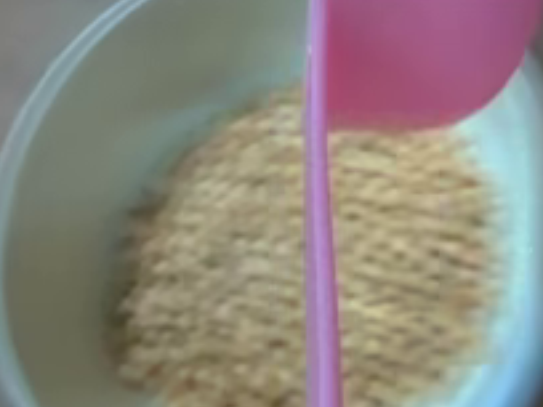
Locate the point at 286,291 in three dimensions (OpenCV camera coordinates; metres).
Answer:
(0.005, 0.028, 0.277)

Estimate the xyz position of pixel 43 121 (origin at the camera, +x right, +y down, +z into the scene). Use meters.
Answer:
(-0.072, -0.027, 0.281)

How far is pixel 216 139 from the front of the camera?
1.010 ft

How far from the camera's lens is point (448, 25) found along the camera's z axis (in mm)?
113

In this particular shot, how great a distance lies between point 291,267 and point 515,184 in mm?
75

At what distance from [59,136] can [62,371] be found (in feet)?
0.245

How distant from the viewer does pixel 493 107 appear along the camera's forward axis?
0.243 m

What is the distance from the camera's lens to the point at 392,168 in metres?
0.282

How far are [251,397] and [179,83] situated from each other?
0.110m

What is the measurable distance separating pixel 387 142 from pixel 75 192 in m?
0.105

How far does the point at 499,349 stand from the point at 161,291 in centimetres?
11.3

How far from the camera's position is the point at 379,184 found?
28.1cm

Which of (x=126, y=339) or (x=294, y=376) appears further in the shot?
(x=126, y=339)

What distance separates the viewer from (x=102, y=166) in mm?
302

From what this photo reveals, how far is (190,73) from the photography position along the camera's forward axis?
302 mm

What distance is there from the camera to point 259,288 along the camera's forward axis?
0.280 meters

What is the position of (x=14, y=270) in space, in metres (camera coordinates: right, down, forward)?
(-0.078, 0.020, 0.272)

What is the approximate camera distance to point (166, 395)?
0.287 meters

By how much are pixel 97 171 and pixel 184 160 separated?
0.031 m
